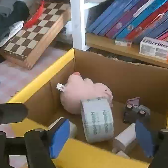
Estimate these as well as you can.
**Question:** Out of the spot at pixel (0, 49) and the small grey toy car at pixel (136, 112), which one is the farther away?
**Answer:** The spot at pixel (0, 49).

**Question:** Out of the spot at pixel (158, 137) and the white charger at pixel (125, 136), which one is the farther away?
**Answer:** The white charger at pixel (125, 136).

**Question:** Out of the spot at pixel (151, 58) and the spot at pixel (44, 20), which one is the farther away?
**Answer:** The spot at pixel (44, 20).

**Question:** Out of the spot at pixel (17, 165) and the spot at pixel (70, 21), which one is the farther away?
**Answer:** The spot at pixel (70, 21).

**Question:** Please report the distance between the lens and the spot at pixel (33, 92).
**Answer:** 31 centimetres.

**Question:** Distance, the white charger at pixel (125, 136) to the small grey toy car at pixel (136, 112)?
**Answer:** 7 centimetres.

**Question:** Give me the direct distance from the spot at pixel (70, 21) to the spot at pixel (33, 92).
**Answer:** 42 centimetres.

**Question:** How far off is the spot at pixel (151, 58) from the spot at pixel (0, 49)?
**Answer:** 50 centimetres.

